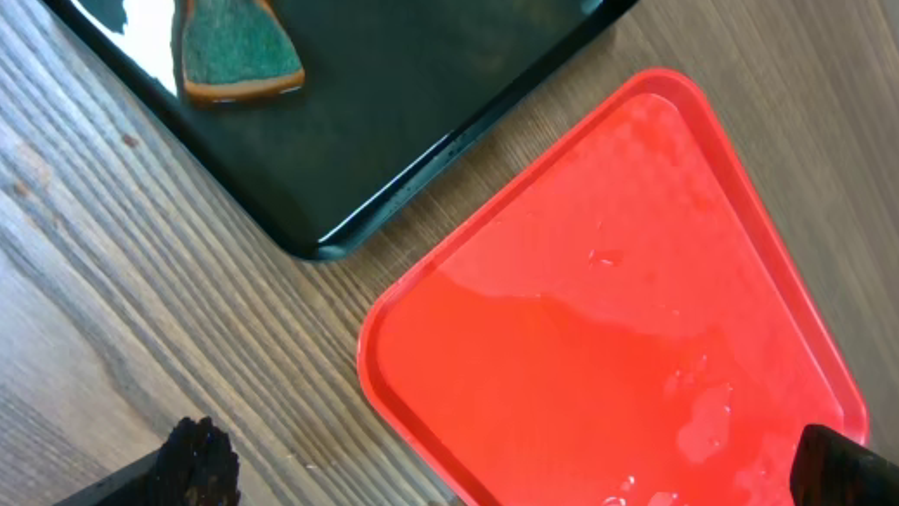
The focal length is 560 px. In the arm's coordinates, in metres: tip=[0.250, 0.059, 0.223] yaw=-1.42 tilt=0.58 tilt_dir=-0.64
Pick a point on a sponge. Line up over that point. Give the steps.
Sponge: pixel (241, 63)
Spot straight below the gripper: (328, 295)
Offset right in the picture ≈ -0.042 m
Offset up in the picture ≈ 0.112 m
Picture right, in the arm's axes = (cos(yaw), sin(yaw)) = (cos(-1.42), sin(-1.42)) = (0.150, -0.989)
Picture up, in the arm's axes = (-sin(yaw), cos(yaw)) = (0.989, 0.150)
Move = offset right × picture right + offset up × picture up = -0.042 × (0.150, -0.989) + 0.112 × (0.989, 0.150) = (0.104, 0.058) m
New position = tip + move = (0.250, 0.059) + (0.104, 0.058) = (0.354, 0.117) m
Length of the move = √(0.104² + 0.058²) = 0.119 m
Already lined up (within 0.02 m)? 0.119 ≥ 0.02, so no
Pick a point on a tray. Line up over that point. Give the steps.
Tray: pixel (603, 369)
Spot straight below the gripper: (328, 295)
Offset right in the picture ≈ 0.182 m
Offset up in the picture ≈ -0.060 m
Picture right, in the arm's axes = (cos(yaw), sin(yaw)) = (cos(-1.42), sin(-1.42)) = (0.150, -0.989)
Picture up, in the arm's axes = (-sin(yaw), cos(yaw)) = (0.989, 0.150)
Move = offset right × picture right + offset up × picture up = 0.182 × (0.150, -0.989) + (-0.060) × (0.989, 0.150) = (-0.032, -0.189) m
New position = tip + move = (0.250, 0.059) + (-0.032, -0.189) = (0.218, -0.130) m
Length of the move = √((-0.032)² + (-0.189)²) = 0.192 m
Already lined up (within 0.02 m)? 0.192 ≥ 0.02, so no
